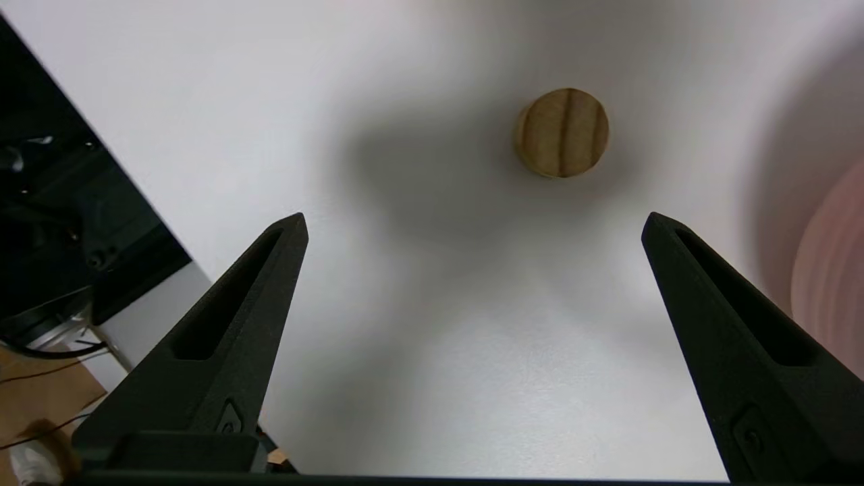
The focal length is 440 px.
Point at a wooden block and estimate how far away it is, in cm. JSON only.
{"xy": [562, 125], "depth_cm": 15.8}
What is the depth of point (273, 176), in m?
0.184
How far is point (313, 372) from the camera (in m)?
0.200
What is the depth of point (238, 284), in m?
0.091
